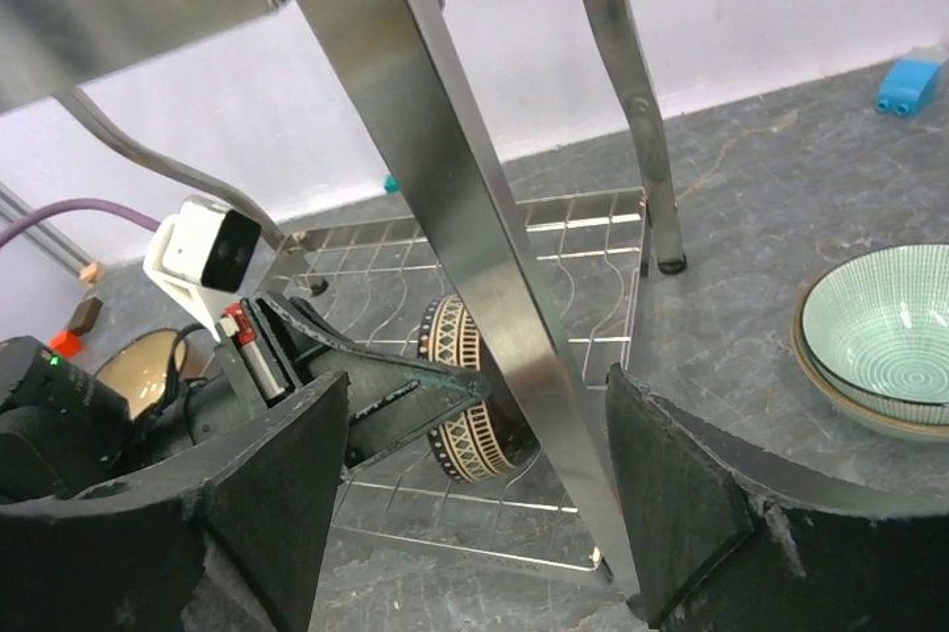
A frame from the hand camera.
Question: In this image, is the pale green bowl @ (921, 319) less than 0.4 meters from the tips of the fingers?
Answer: yep

